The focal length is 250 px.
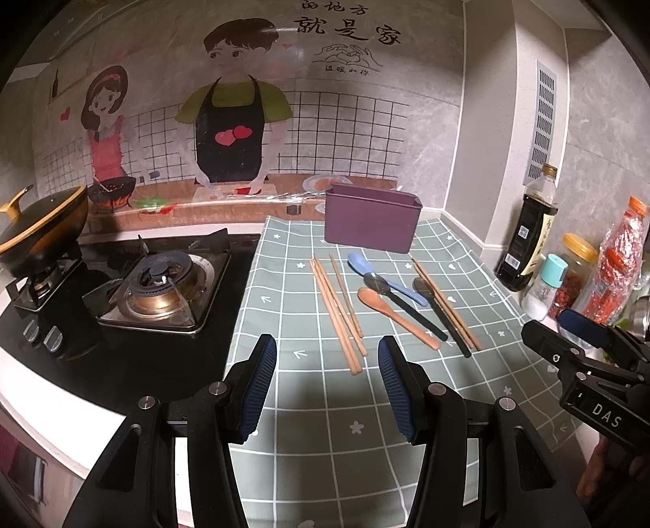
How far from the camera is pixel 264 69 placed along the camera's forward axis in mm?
383

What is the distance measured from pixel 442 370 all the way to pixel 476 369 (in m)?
0.052

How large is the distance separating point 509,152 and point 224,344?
56.4cm

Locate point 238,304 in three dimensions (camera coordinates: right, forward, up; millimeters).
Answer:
(-123, 334, -41)

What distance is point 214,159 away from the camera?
1.597 feet

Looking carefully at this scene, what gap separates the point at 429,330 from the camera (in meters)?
0.316

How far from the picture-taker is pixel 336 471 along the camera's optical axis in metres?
0.166

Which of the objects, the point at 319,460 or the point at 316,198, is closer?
the point at 319,460

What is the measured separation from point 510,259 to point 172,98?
2.648 feet

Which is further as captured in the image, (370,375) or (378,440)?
(370,375)

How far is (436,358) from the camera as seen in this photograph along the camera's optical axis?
0.276 meters

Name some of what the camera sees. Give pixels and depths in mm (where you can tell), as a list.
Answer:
- brown wooden spoon (396,311): 348 mm
- lidded pan (41,228)
- gas stove (159,284): 310 mm
- blue spoon (357,262): 420 mm
- green checked cloth (309,423): 206 mm
- purple utensil holder (372,223): 467 mm

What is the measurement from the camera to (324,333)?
1.007ft

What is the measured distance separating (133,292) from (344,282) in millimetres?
334

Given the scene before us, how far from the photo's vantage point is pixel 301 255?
18.16 inches

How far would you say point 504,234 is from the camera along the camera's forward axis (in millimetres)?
434

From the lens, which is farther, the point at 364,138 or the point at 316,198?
the point at 316,198

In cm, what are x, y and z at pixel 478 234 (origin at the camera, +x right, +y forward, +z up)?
(32.9, 46.7, 8.7)
